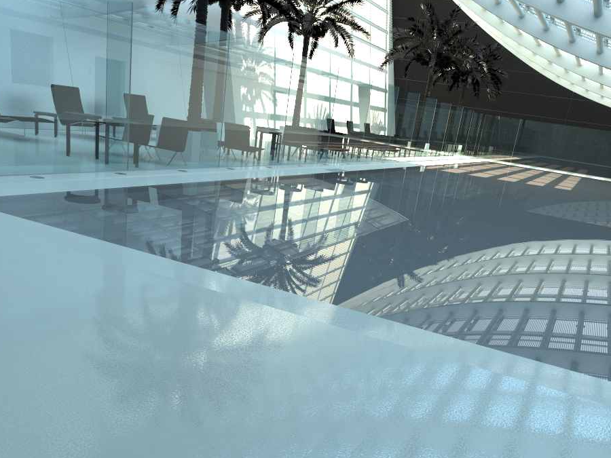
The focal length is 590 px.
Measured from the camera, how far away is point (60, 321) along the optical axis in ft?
12.0

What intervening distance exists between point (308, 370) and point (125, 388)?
1066 millimetres

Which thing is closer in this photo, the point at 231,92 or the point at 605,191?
the point at 231,92

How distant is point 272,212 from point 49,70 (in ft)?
12.3

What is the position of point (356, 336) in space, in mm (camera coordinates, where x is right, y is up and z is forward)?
(360, -752, 4092)

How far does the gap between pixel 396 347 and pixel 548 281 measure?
3.66 meters

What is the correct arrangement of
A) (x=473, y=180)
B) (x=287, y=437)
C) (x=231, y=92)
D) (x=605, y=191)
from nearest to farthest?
(x=287, y=437)
(x=231, y=92)
(x=473, y=180)
(x=605, y=191)

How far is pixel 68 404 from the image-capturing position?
2678mm

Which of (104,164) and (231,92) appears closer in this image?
(104,164)

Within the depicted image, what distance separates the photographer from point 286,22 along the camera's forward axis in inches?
1132

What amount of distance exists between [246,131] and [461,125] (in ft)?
73.5

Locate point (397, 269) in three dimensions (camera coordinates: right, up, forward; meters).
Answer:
(1.00, -0.44, 6.46)

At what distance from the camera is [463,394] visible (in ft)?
11.1

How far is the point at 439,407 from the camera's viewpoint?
317cm

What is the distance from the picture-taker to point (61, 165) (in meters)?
9.39

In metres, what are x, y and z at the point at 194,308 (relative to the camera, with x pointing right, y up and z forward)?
(-0.80, -0.57, 4.22)

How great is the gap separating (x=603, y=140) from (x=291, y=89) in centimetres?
2759

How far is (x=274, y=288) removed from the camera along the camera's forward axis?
16.8 feet

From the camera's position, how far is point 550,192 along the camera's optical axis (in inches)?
799

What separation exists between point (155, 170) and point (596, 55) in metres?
16.2

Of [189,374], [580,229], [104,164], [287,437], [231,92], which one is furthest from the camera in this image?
[231,92]

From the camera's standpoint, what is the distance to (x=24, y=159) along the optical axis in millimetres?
8775

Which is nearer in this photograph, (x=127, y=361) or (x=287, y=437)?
(x=287, y=437)
